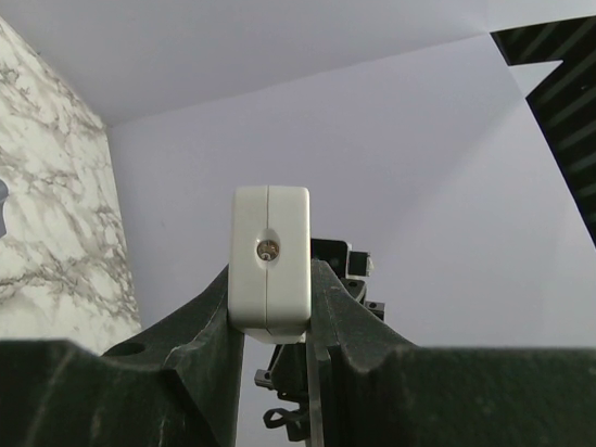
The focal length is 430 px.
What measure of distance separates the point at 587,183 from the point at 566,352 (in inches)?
116.50

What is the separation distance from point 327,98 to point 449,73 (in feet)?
0.947

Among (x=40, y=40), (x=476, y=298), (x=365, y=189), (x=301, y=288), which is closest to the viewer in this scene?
(x=301, y=288)

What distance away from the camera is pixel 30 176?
0.571 metres

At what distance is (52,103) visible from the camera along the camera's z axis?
2.279 ft

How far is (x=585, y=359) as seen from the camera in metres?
0.034

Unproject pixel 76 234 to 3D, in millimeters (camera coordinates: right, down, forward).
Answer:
(-345, 18, 660)

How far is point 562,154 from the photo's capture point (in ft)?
8.427

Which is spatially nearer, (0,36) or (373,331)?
(373,331)

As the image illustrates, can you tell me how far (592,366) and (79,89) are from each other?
94.0 cm

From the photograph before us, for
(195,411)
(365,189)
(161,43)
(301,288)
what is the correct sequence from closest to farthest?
(195,411), (301,288), (161,43), (365,189)

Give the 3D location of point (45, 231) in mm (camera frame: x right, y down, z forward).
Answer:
(-342, 11, 572)

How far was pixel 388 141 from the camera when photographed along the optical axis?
3.081 ft

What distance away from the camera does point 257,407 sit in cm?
82.8

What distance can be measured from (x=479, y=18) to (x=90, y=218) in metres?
0.901

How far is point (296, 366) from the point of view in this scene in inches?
10.96

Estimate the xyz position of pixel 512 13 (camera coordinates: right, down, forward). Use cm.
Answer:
(48.2, -47.1, 93.4)

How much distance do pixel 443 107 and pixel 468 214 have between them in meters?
0.251

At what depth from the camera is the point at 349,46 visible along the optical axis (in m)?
0.915

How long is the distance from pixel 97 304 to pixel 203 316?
655mm

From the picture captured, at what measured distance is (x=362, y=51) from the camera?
0.945 m

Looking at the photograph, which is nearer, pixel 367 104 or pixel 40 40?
pixel 40 40

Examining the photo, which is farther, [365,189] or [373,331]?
[365,189]
